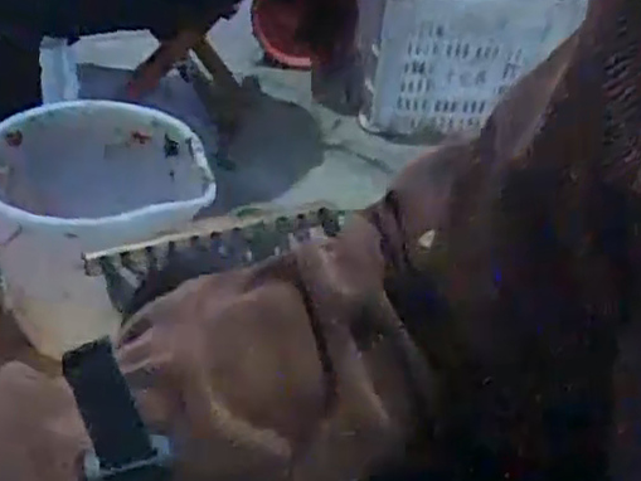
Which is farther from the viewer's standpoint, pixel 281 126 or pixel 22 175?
pixel 281 126

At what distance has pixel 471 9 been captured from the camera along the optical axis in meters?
1.37

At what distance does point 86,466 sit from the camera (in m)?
0.33

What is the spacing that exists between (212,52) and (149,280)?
2.414ft

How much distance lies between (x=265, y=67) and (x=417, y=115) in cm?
29.4

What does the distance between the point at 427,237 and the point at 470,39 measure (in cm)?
115.4

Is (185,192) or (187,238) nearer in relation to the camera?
(187,238)

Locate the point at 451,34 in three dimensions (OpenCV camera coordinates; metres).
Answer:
(0.215, -0.340, 1.427)

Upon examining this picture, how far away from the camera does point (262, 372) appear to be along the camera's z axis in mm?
363

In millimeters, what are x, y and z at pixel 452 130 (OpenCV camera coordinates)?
(236, -198, 1557)

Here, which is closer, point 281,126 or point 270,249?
point 270,249

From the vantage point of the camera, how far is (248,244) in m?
0.87

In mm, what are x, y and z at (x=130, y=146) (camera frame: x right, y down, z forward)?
(-236, -116, 1043)

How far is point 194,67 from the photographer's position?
1.52 meters

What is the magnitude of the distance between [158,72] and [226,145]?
23.8cm

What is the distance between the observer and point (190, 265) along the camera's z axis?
85.1 cm

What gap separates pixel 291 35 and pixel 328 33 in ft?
0.20

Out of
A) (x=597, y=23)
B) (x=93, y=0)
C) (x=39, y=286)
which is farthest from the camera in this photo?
(x=93, y=0)

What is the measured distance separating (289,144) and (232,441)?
142.2 cm

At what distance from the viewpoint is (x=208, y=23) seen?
4.496ft

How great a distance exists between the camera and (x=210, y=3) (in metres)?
1.30

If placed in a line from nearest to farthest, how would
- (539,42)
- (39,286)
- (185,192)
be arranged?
(39,286) → (185,192) → (539,42)

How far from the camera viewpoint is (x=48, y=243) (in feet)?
3.00
